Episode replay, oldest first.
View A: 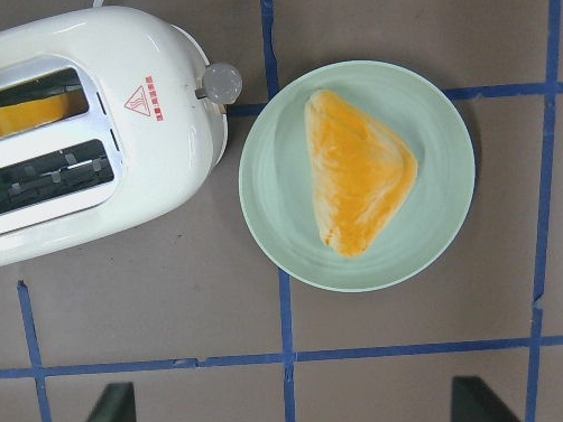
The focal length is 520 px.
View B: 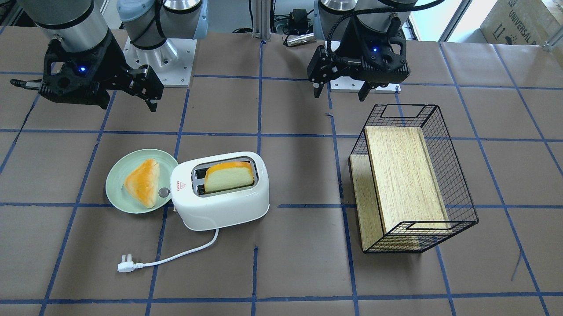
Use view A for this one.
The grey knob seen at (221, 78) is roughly 0.025 meters across.
